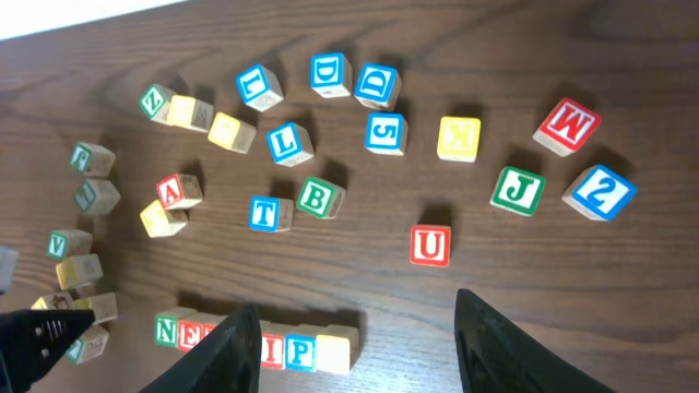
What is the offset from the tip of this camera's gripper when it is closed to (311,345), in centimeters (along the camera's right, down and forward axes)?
(-3.0, 9.7, 21.5)

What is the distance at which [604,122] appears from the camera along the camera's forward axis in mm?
273

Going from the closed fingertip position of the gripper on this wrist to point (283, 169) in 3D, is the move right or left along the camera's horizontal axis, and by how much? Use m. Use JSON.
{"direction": "left", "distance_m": 0.063}

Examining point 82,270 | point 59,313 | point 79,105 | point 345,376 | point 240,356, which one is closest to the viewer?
point 240,356

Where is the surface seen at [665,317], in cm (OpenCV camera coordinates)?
(23.2, 8.9, 25.5)

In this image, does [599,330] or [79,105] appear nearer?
[599,330]

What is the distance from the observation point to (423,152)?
1.038 ft

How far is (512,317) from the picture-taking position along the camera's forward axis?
0.287 meters

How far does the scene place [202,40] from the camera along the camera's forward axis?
15.75 inches

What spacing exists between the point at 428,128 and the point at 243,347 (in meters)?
0.271

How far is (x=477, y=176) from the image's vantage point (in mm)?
301

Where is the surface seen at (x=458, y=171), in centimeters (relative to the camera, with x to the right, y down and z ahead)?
(9.7, -2.0, 30.6)

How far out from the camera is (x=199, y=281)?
386 millimetres

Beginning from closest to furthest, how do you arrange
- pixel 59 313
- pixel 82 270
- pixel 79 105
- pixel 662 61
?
pixel 662 61 < pixel 59 313 < pixel 82 270 < pixel 79 105

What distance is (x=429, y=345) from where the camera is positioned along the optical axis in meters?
0.307

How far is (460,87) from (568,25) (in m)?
0.095

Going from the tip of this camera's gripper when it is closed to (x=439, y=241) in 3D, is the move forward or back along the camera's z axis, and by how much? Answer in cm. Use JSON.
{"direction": "forward", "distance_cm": 18.4}

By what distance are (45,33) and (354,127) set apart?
47.9 centimetres

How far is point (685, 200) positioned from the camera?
0.836 feet

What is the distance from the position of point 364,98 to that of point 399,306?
185 millimetres

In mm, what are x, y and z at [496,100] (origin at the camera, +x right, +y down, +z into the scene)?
(127, -79, 299)

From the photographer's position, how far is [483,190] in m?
0.299

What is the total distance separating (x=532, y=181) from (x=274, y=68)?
10.53 inches

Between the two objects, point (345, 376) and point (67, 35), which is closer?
point (345, 376)

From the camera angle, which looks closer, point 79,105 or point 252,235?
point 252,235

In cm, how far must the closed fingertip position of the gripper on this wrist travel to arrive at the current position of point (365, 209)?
23.7

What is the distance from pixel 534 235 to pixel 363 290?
0.504ft
